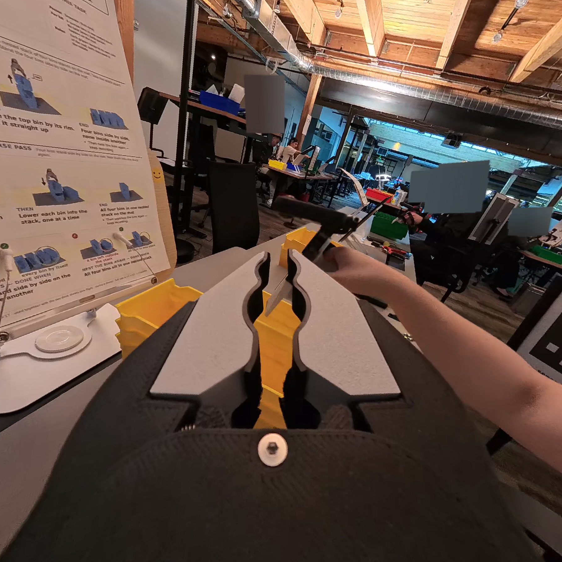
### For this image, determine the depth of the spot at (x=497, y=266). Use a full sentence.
The spot at (x=497, y=266) is at a depth of 3.90 meters.

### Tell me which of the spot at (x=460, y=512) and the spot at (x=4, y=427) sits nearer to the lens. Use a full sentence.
Looking at the spot at (x=460, y=512) and the spot at (x=4, y=427), what sits nearer the lens is the spot at (x=460, y=512).

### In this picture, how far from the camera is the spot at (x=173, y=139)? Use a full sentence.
The camera is separated from the spot at (x=173, y=139) by 4.77 meters.

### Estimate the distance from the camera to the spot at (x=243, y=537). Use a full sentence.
In camera coordinates, the spot at (x=243, y=537) has a depth of 0.04 meters.

